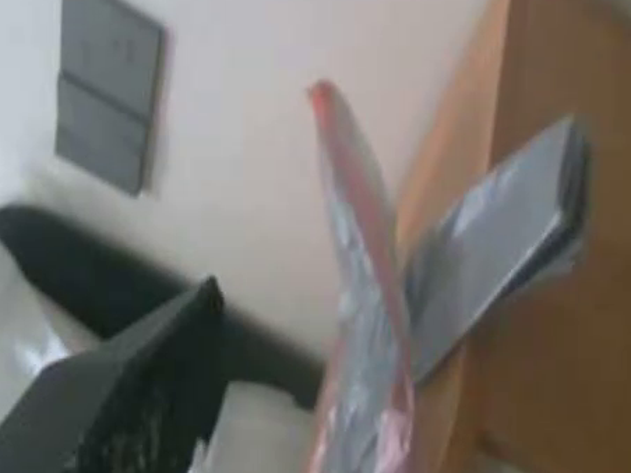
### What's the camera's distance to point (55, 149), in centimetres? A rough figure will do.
roughly 77cm

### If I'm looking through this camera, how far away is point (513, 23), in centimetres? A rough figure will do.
roughly 44cm

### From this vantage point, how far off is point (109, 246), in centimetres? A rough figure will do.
roughly 84cm

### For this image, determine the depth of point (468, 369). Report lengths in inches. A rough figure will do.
roughly 12in

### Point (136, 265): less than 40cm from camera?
no

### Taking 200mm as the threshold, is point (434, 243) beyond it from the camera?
yes

